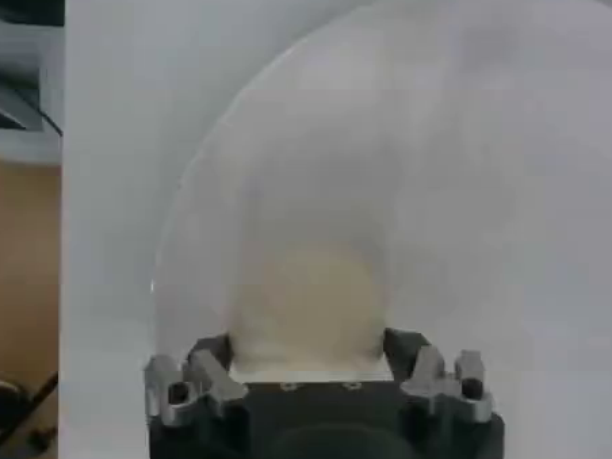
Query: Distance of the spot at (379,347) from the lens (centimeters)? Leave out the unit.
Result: 20.7
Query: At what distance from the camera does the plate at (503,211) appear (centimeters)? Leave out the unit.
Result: 22.7
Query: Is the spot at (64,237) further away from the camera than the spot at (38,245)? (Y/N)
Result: N
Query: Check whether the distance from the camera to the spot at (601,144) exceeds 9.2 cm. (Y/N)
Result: Y
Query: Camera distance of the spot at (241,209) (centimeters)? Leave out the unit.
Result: 21.3
